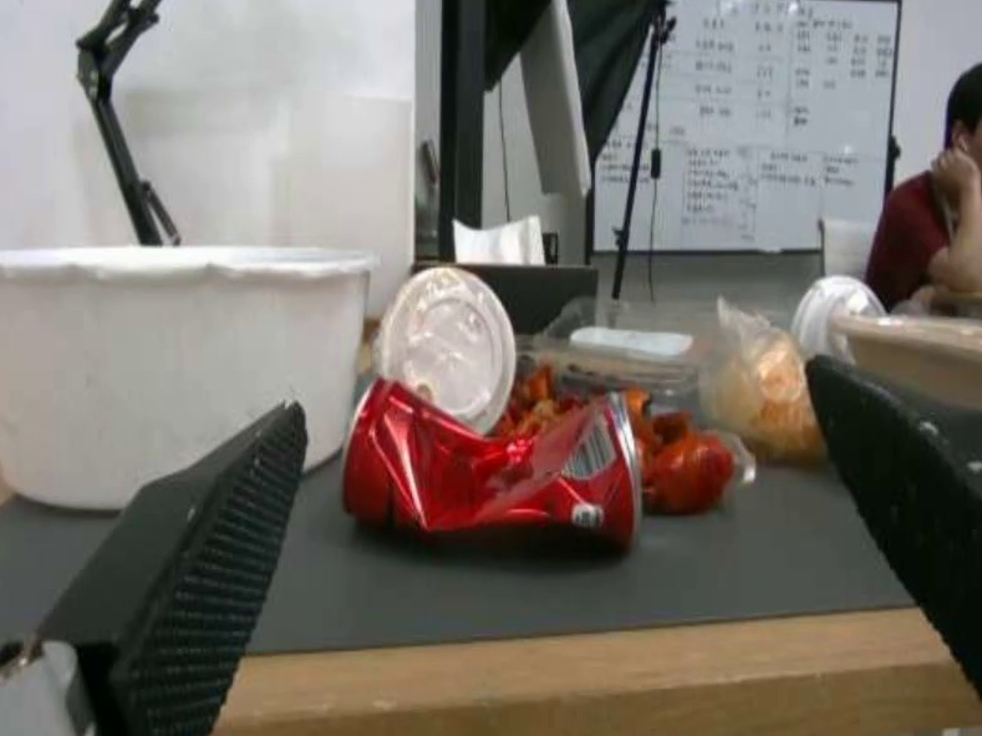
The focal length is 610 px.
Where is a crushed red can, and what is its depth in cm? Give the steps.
Location: (425, 475)
Edge pixels: (344, 451), (639, 473)
Span in pixels = √((639 - 344)² + (473 - 451)²) = 296 px
True span ≈ 12.8 cm
Depth = focal length × true span / span in pixels = 610 × 12.8 / 296 = 26.4 cm
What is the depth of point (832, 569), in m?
0.26
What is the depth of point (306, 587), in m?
0.24
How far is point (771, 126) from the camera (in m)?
2.74
